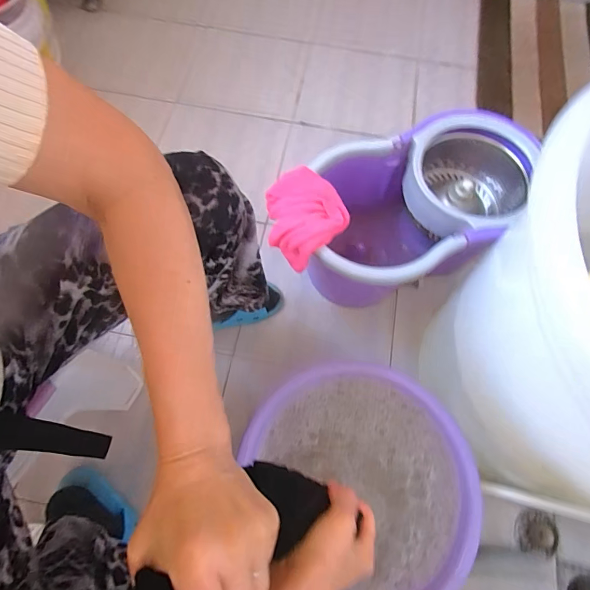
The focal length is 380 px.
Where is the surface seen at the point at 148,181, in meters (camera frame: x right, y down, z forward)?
(-0.091, -0.071, 0.234)

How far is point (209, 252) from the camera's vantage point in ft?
1.103

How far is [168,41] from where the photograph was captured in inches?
42.59

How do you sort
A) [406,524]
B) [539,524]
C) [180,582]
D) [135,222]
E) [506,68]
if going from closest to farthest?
[180,582] → [135,222] → [406,524] → [539,524] → [506,68]

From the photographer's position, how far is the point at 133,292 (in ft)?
0.837

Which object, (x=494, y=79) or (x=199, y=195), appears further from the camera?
(x=494, y=79)

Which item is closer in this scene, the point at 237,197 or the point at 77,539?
the point at 237,197

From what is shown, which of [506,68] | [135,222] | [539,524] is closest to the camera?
[135,222]

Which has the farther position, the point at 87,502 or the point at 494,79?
the point at 494,79

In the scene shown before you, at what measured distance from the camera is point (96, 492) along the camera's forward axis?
0.594 meters

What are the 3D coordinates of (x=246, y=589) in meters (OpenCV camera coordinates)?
(-0.027, 0.166, 0.213)

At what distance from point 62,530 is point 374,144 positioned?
721 mm

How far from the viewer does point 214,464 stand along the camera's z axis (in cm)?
25.2

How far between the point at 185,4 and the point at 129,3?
154 mm

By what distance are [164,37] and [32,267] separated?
1036 millimetres

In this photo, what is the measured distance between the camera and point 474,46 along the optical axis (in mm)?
1048

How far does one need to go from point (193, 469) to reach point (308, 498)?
0.121m

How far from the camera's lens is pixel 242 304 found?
0.575m

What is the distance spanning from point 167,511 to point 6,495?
283 mm

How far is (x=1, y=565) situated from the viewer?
32.3 centimetres

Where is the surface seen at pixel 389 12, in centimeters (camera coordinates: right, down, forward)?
(27.7, -82.7, 110.5)

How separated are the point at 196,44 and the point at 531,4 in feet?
3.401

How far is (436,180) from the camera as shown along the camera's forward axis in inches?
30.38
